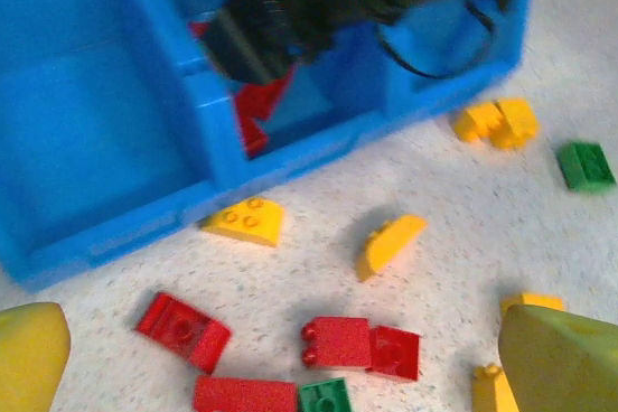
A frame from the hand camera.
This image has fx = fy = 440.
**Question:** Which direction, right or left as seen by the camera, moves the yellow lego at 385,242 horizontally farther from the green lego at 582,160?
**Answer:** left

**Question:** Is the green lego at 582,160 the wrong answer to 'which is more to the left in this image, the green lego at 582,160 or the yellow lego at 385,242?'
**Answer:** yes

